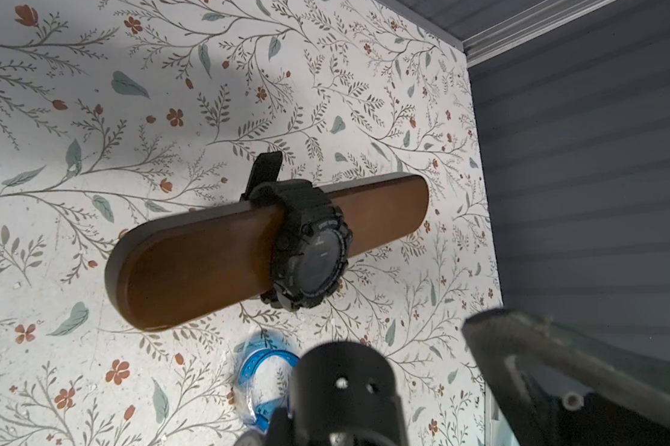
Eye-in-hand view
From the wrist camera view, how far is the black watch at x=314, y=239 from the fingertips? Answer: 4.7 inches
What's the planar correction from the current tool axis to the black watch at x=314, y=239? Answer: right: 0.5 inches, down: 1.0 inches
